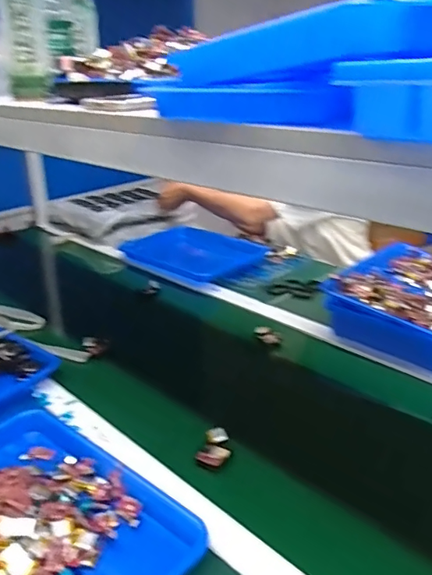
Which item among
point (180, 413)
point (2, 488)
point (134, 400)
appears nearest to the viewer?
point (2, 488)

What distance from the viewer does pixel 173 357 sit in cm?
106.3

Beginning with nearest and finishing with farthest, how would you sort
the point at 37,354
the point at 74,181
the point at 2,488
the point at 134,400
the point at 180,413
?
the point at 2,488, the point at 37,354, the point at 134,400, the point at 180,413, the point at 74,181

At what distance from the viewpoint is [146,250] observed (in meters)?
1.317

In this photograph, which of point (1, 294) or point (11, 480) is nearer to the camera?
point (11, 480)

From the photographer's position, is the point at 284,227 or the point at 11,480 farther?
the point at 284,227

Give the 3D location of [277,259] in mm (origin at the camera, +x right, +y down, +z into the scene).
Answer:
(146, -66, 1203)

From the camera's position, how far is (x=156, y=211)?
140.9 centimetres

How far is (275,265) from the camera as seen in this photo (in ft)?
3.797

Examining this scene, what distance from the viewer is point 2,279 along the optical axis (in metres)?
1.416

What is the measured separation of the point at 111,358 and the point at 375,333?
1.516 feet

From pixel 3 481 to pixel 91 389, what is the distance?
1.068 feet

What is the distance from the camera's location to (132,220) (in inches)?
53.75

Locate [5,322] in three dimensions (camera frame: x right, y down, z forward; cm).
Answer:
(-37.8, 6.2, 91.9)

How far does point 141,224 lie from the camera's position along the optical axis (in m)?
1.414

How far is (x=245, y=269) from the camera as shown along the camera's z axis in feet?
3.641

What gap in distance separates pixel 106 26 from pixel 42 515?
1.802 meters

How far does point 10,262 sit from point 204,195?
60.4cm

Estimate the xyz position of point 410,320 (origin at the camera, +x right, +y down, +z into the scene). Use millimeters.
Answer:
(299, 50, 789)

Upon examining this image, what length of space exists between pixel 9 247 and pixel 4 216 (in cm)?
28.2

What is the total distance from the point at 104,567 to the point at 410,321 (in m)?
0.541

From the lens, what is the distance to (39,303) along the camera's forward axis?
1532 millimetres

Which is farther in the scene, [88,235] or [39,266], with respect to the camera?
[39,266]
